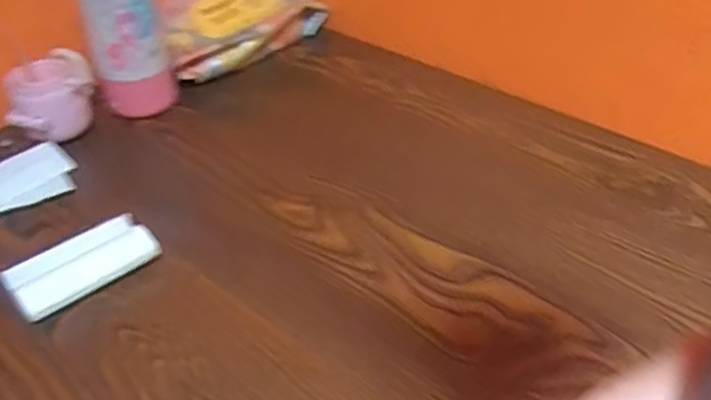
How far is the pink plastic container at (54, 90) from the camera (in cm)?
64.6
